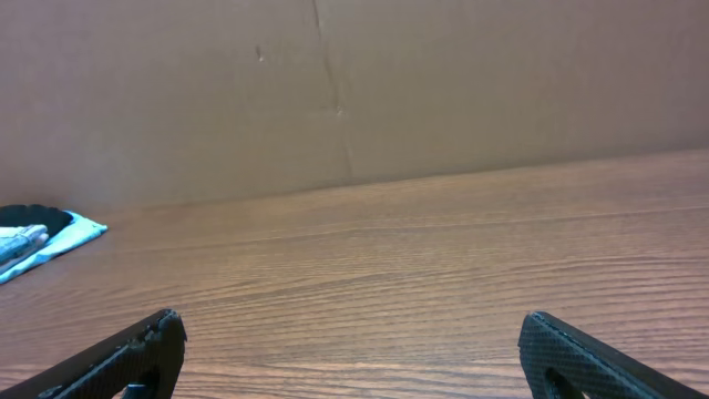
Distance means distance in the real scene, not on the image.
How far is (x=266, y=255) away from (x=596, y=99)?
54.5cm

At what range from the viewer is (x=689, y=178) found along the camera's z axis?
47.4 centimetres

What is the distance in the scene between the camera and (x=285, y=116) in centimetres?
60.3

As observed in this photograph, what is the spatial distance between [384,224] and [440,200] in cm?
10.0

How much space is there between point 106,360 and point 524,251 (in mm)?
413

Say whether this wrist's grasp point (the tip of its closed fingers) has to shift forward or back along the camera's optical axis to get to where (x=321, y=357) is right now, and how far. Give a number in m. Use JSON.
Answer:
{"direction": "forward", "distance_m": 0.224}

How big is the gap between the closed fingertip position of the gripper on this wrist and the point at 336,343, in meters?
0.256

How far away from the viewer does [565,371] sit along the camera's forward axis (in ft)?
0.249

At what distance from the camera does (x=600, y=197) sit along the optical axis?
472 mm

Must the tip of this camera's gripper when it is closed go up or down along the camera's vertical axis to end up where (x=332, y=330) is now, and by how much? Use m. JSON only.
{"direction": "down", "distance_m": 0.093}

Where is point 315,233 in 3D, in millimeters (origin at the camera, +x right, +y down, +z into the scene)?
(-52, 51, 520)

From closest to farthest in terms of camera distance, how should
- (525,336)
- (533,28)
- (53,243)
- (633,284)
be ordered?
(525,336), (633,284), (533,28), (53,243)

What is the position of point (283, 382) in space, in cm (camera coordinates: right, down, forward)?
(-5.8, 15.7, 30.3)

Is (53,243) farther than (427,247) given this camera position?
Yes

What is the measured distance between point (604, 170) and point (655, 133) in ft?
0.377

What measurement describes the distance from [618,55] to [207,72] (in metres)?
0.620

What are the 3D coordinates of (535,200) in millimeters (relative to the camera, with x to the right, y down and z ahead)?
(255, 3, 496)

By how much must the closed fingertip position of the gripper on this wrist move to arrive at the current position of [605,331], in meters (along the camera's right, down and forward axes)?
(0.208, 0.075, 0.196)

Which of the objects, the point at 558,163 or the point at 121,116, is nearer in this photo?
the point at 558,163

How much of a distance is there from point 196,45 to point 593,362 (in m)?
0.626

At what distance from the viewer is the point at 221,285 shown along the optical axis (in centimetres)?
44.4

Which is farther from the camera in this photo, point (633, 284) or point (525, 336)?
point (633, 284)

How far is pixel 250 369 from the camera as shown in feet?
1.051

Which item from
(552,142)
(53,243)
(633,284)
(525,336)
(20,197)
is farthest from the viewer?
(20,197)

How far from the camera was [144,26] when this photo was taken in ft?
1.790

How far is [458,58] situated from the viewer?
53.5cm

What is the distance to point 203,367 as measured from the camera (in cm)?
33.3
